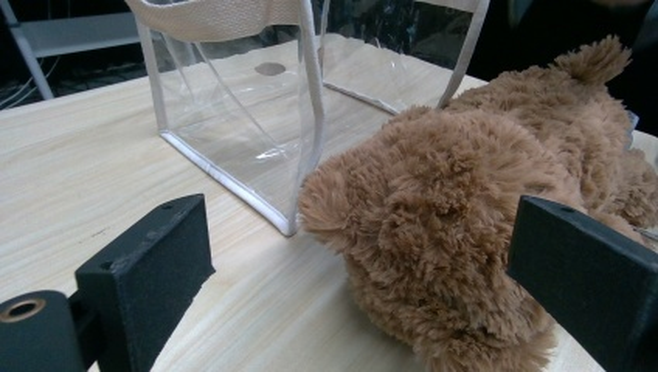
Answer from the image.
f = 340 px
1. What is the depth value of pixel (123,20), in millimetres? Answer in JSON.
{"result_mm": 1742}
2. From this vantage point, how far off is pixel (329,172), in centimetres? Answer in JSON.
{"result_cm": 18.1}
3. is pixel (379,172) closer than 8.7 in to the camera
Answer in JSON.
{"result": true}
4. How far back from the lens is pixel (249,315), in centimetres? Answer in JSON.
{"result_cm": 21.5}
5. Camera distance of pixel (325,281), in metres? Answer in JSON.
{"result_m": 0.239}
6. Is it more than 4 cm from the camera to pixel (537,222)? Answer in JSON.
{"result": true}
